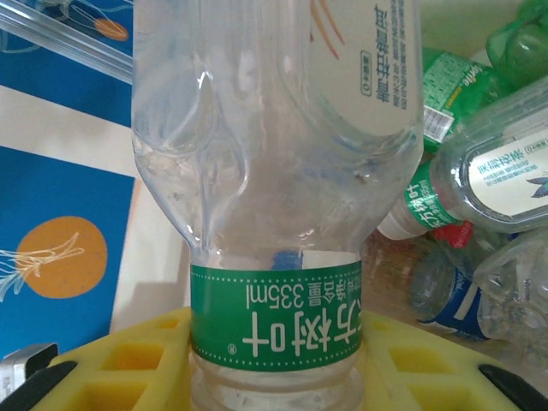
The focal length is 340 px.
the depth at the white printed label at (509, 175) in meters? No need to be exact.

I'd estimate 0.14 m.

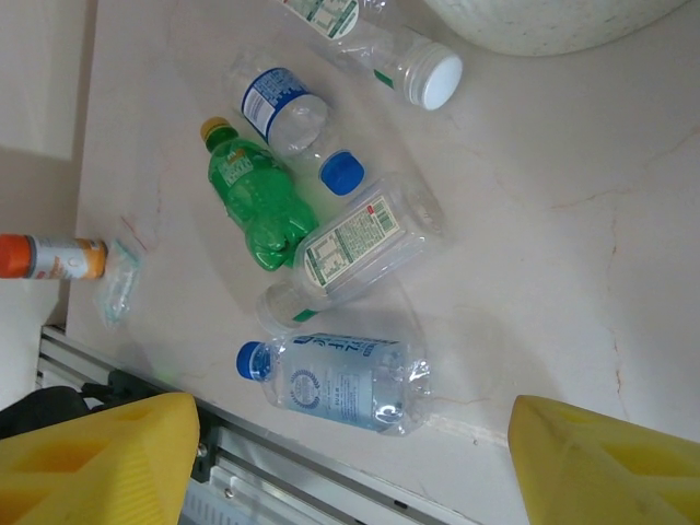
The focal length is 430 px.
the depth at the orange-capped bottle at (27, 256) in meters? No need to be exact.

I'd estimate 0.48 m.

